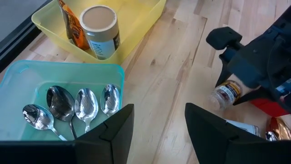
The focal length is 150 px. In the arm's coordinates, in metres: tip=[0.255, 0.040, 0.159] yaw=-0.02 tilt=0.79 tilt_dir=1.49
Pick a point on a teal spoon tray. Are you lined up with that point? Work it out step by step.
Teal spoon tray: pixel (18, 82)
Spot straight below the gripper: (146, 134)
Offset right in the picture ≈ -0.226 m
Offset up in the picture ≈ 0.080 m
Picture right, in the arm's axes = (cos(yaw), sin(yaw)) = (cos(-0.02), sin(-0.02)) = (1.000, -0.020)
Picture up, in the arm's axes = (-sin(yaw), cos(yaw)) = (0.020, 1.000)
Move = offset right × picture right + offset up × picture up = -0.226 × (1.000, -0.020) + 0.080 × (0.020, 1.000) = (-0.224, 0.085) m
Goal = tip + move = (0.255, 0.040) + (-0.224, 0.085) = (0.031, 0.125) m
Distance to move = √((-0.224)² + 0.085²) = 0.240 m
Lined up (within 0.02 m)? 0.240 ≥ 0.02, so no
